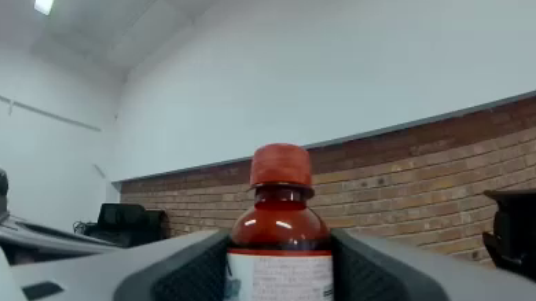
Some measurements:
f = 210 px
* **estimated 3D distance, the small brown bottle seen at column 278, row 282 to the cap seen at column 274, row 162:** 56 mm
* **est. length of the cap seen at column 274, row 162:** 30 mm
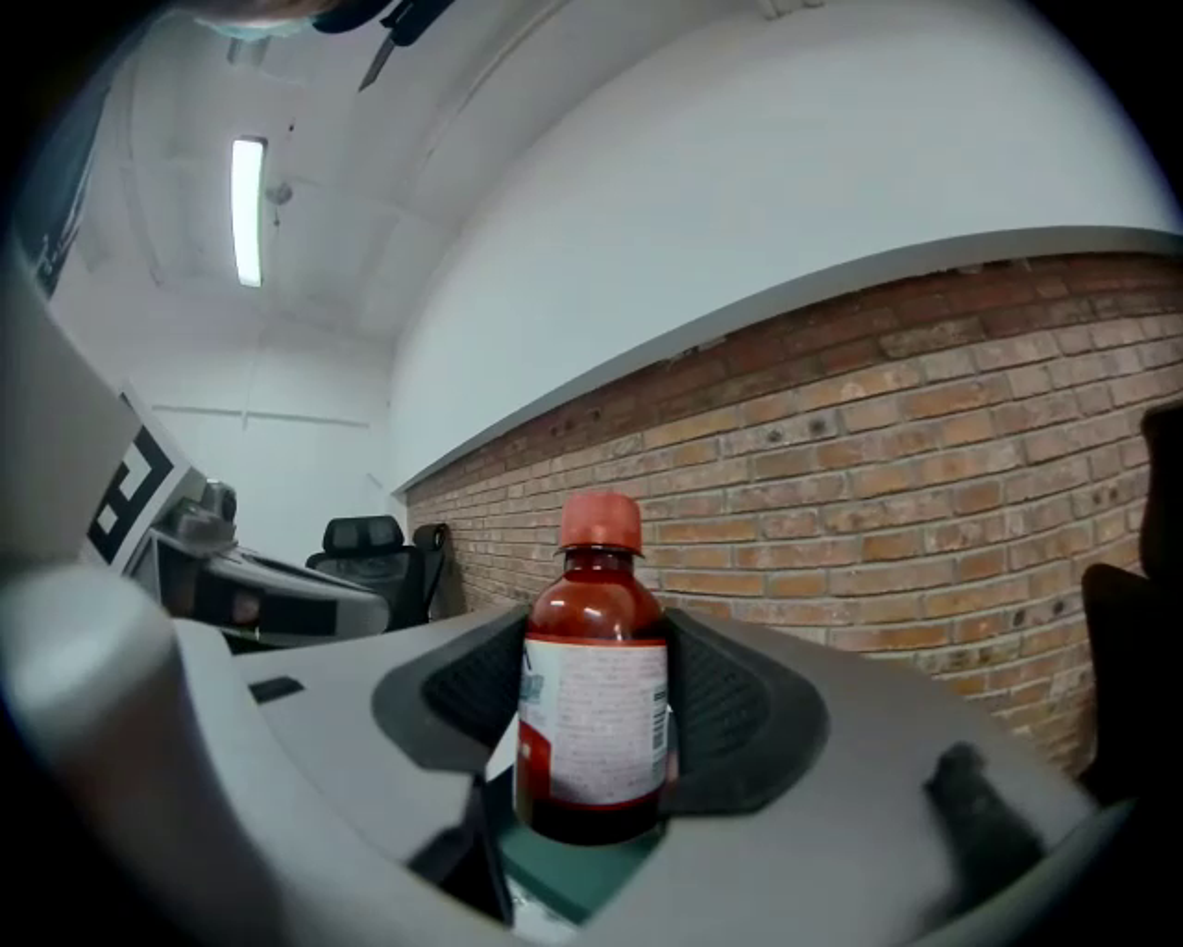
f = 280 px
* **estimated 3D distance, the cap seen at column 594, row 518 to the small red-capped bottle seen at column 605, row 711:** 59 mm
